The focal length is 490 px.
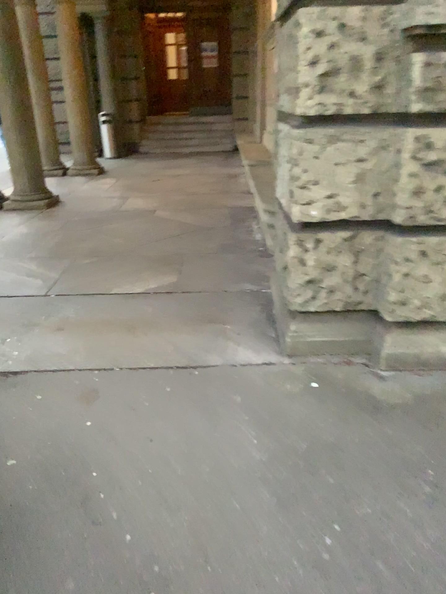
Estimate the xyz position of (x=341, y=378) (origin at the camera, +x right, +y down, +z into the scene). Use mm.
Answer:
(629, 463, 2596)

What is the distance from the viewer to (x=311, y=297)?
271 cm

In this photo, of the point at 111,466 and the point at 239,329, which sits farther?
the point at 239,329

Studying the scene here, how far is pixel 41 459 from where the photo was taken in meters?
2.08

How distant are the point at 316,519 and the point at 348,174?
157 centimetres

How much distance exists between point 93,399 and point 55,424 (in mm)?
235

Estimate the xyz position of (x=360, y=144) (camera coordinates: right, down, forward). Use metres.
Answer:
(0.66, -0.70, 2.35)

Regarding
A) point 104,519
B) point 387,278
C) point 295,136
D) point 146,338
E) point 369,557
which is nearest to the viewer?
point 369,557

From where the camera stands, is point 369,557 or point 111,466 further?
point 111,466

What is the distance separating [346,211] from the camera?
250 centimetres

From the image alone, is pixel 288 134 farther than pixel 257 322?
No

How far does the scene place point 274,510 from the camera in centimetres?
181

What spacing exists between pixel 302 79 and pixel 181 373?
1.61 metres

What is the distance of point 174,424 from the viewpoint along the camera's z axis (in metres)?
2.28

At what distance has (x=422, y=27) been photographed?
211 centimetres

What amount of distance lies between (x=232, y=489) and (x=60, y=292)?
2375mm

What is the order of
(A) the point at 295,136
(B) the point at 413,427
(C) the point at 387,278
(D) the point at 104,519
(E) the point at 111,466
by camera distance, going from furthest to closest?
(C) the point at 387,278 → (A) the point at 295,136 → (B) the point at 413,427 → (E) the point at 111,466 → (D) the point at 104,519

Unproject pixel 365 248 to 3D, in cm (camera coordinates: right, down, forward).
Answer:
(74, -22, 257)

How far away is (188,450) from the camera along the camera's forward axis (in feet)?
6.96

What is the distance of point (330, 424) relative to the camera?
7.38ft

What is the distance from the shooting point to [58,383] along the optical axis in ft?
8.60

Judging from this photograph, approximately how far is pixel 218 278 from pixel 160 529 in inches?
94.7

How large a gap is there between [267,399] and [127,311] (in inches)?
53.9
